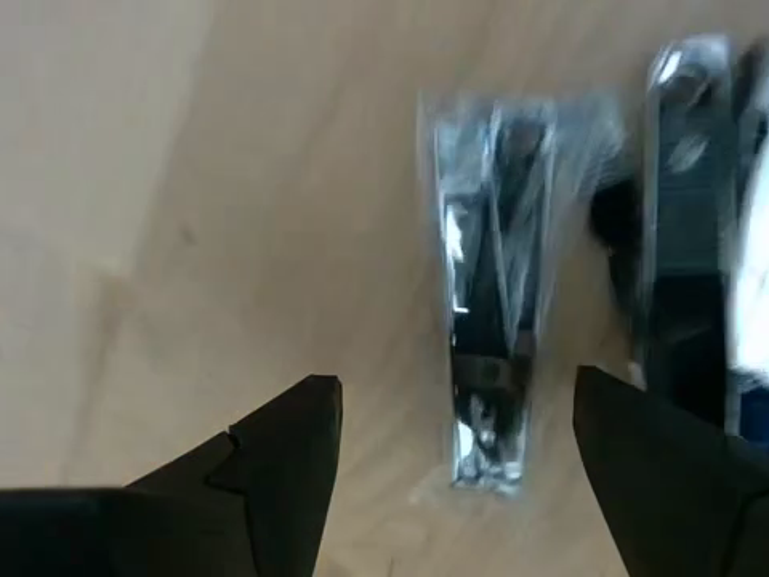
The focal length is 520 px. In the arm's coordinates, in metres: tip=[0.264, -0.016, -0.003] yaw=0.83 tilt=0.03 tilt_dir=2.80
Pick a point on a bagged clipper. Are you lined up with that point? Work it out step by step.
Bagged clipper: pixel (516, 153)
Where the gripper would land: (456, 383)
Gap right in the image ≈ 0.010 m
Gap up in the image ≈ 0.047 m
Image right, in the arm's axes = (cos(yaw), sin(yaw)) = (cos(0.83), sin(0.83)) = (0.675, 0.738)
Image up, in the arm's axes = (-sin(yaw), cos(yaw)) = (-0.738, 0.675)
Move = gap right × image right + gap up × image up = 0.010 × (0.675, 0.738) + 0.047 × (-0.738, 0.675) = (-0.028, 0.039) m
Goal = tip + move = (0.264, -0.016) + (-0.028, 0.039) = (0.236, 0.023) m
Distance to move = √((-0.028)² + 0.039²) = 0.048 m
Lined up (within 0.02 m)? 0.048 ≥ 0.02, so no
